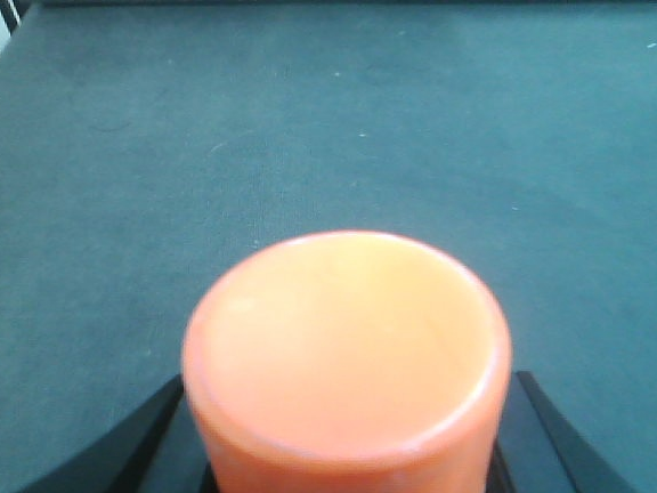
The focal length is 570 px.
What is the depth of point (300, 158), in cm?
57.3
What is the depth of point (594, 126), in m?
0.612
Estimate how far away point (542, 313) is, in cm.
44.4
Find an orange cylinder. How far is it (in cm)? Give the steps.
Position in the image: (346, 356)
Edges: (186, 389), (505, 389)
Apparent span = 505 - 186 = 319 px
Real span ≈ 4.5 cm
Distance = focal length * real span / apparent span = 570 * 4.5 / 319 = 8.0 cm
